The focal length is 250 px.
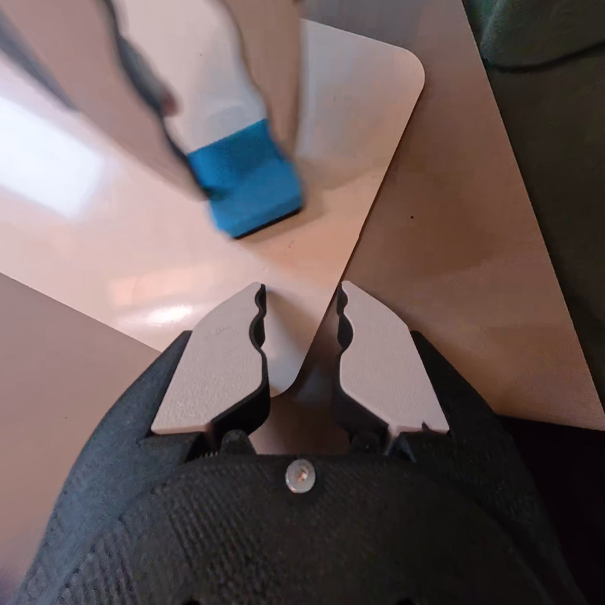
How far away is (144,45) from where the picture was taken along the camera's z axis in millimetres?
172

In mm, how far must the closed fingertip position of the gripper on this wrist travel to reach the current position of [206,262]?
60

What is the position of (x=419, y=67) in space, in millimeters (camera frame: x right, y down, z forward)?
(73, -147, 158)

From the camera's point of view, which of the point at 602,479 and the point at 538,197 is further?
the point at 538,197

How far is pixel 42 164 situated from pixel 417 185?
242 millimetres

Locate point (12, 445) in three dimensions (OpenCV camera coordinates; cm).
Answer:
(-17.0, 8.4, 14.9)

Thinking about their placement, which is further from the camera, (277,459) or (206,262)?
(206,262)

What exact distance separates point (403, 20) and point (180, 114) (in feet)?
0.511

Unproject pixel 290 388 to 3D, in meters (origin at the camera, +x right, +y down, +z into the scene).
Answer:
(-0.007, 0.049, 0.143)

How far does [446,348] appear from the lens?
140mm

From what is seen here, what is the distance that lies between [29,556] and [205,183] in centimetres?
22.8

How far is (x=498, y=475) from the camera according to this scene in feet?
0.176

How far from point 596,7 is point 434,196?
8.9 cm

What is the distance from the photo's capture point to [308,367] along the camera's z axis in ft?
0.471

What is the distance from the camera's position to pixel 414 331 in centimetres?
9.3

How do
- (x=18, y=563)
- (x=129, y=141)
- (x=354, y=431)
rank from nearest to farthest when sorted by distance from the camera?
(x=354, y=431) → (x=129, y=141) → (x=18, y=563)

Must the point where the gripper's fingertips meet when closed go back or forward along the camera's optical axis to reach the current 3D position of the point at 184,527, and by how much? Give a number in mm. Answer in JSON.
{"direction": "back", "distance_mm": 101}

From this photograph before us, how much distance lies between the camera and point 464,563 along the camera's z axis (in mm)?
40

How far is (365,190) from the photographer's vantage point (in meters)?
0.153

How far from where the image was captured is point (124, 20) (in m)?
0.176

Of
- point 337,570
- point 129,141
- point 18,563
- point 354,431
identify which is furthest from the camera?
point 18,563

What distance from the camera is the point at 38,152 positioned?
16.9cm

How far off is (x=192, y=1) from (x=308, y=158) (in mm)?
142

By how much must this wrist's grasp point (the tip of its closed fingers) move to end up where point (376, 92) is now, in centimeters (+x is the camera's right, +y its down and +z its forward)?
(4.6, -12.3, 1.4)

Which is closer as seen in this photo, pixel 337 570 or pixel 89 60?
pixel 337 570

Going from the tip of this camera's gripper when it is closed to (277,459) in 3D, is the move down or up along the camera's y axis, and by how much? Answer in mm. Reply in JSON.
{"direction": "down", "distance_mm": 41}

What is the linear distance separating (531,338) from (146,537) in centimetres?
17.8
